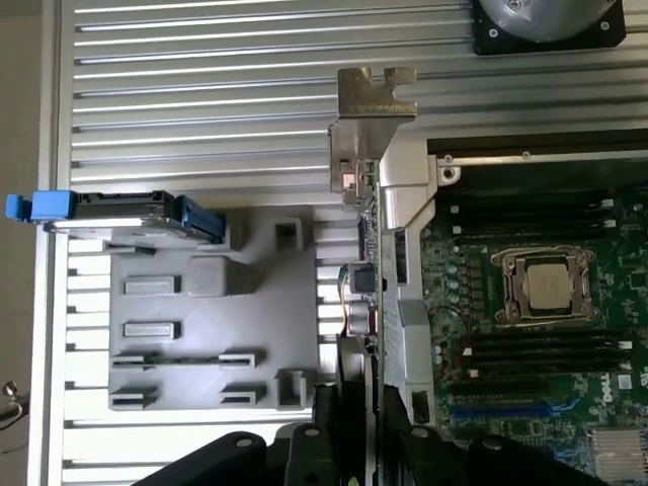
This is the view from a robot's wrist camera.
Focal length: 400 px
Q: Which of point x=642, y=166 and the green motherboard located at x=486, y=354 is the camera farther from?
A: green motherboard located at x=486, y=354
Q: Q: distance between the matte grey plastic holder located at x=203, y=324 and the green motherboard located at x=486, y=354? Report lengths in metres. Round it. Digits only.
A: 0.29
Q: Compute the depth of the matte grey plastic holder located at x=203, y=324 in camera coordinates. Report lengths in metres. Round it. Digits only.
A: 0.42
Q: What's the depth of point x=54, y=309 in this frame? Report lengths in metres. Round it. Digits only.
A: 0.43
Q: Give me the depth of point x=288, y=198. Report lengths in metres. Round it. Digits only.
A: 0.43
